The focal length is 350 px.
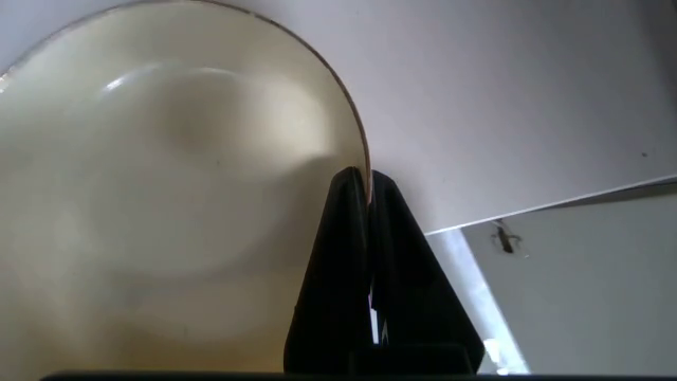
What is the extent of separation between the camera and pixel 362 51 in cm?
15.2

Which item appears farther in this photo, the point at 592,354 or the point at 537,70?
the point at 592,354

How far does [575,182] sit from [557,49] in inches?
2.32

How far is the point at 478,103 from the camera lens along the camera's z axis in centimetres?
15.1

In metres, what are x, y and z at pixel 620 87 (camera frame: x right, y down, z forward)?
(0.123, -0.045, 0.149)

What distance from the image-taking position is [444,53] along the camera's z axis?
0.499 feet

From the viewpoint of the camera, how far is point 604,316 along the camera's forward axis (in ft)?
0.80

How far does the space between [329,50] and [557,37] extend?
0.10 metres

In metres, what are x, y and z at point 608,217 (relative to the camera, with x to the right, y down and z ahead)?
(0.167, 0.017, 0.212)

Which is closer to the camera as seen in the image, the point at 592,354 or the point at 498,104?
the point at 498,104

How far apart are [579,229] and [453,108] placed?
0.15 metres

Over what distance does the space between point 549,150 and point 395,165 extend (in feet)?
0.22

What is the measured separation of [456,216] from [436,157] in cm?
2.7

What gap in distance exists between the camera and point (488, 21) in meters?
0.15

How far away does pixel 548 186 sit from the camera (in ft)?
0.49

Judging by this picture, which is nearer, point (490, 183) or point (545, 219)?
point (490, 183)

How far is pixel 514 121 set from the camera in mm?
150

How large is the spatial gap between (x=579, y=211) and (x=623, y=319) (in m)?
0.08

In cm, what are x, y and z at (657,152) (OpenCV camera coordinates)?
(13.8, -1.6, 14.8)

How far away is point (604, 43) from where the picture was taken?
15.0 centimetres

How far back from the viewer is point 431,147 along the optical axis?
15.1 centimetres
